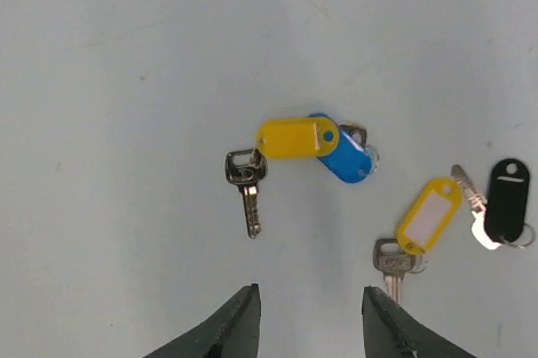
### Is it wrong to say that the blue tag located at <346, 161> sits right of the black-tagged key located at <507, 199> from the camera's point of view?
Yes

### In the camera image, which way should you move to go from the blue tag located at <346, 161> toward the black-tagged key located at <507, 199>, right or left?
Right

